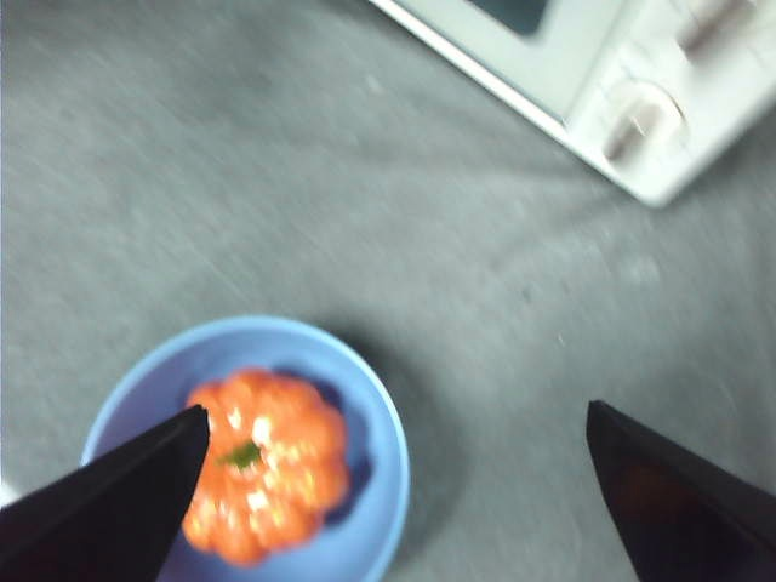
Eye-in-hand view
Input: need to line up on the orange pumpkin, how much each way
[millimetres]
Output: 52 millimeters left, 79 millimeters down
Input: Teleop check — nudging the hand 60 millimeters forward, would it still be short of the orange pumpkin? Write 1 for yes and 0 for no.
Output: 1
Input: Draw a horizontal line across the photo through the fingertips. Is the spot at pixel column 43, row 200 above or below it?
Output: above
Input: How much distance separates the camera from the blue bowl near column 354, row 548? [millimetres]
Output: about 247 millimeters
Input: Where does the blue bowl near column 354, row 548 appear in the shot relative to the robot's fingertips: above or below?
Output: below
